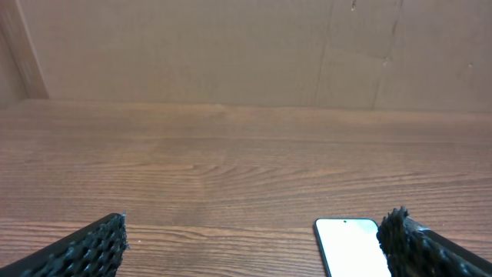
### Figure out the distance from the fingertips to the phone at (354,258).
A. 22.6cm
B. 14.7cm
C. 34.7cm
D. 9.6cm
A

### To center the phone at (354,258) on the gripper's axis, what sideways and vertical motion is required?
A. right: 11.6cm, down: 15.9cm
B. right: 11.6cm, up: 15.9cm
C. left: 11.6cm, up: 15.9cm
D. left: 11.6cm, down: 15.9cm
A

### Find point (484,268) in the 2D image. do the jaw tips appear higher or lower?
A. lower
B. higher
B

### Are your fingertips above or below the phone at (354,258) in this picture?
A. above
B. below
A

